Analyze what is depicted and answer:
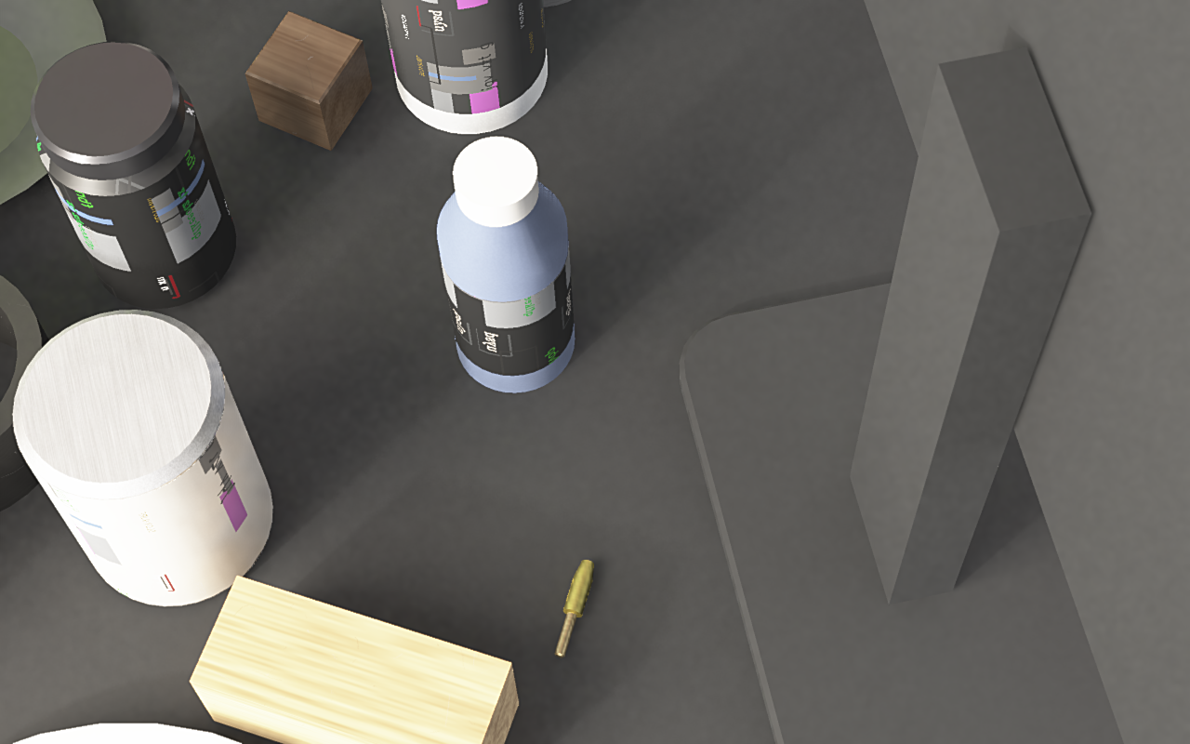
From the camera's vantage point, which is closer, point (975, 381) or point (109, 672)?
point (975, 381)

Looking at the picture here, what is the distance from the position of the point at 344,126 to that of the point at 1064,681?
0.38 m

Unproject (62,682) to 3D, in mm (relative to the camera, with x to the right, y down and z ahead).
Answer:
(-203, 118, 765)

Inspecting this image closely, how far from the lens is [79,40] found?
88.7 cm

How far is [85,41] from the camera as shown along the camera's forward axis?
88.5 cm

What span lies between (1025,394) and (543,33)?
32.4 cm

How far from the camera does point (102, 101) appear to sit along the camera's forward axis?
2.466ft

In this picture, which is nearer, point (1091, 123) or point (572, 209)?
point (1091, 123)

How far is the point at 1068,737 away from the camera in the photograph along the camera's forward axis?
2.413ft

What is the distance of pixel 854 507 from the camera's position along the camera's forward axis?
0.78 meters

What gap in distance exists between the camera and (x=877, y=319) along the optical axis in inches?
32.22

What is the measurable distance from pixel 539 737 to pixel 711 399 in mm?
152

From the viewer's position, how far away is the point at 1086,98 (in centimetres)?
51.5

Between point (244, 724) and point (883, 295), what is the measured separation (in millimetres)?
307

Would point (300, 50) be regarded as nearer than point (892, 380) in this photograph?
No

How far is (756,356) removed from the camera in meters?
0.81

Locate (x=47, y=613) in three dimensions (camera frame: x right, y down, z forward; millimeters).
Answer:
(-212, 94, 778)

